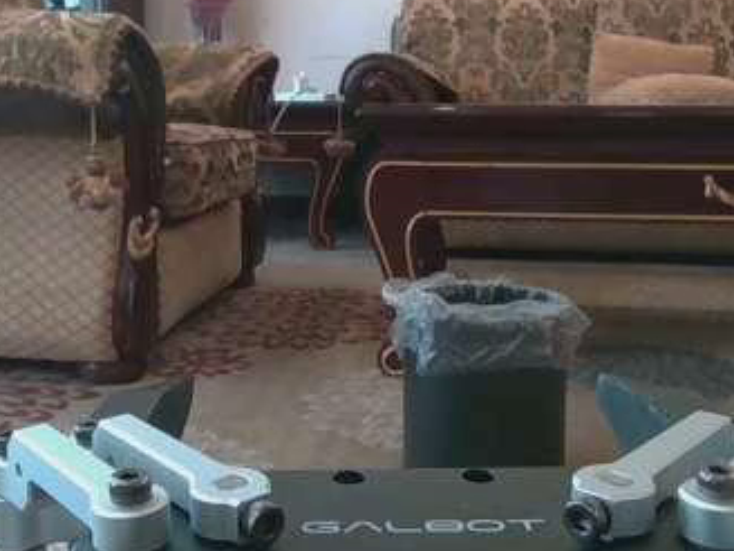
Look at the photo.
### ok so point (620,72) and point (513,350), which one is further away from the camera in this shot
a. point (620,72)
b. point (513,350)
a. point (620,72)

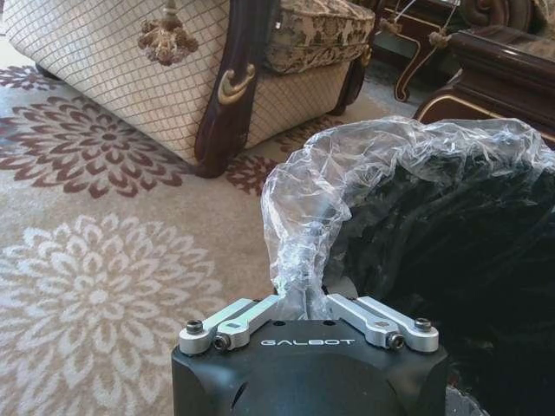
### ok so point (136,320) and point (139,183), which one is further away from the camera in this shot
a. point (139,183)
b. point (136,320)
a. point (139,183)

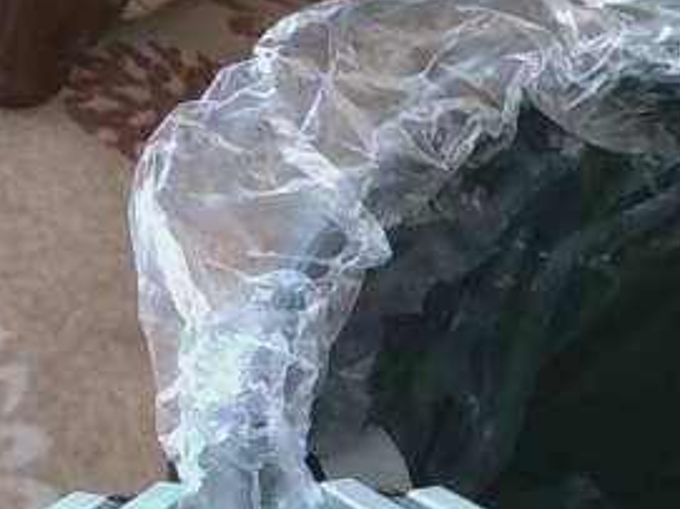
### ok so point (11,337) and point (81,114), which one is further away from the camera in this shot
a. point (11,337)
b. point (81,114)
b. point (81,114)

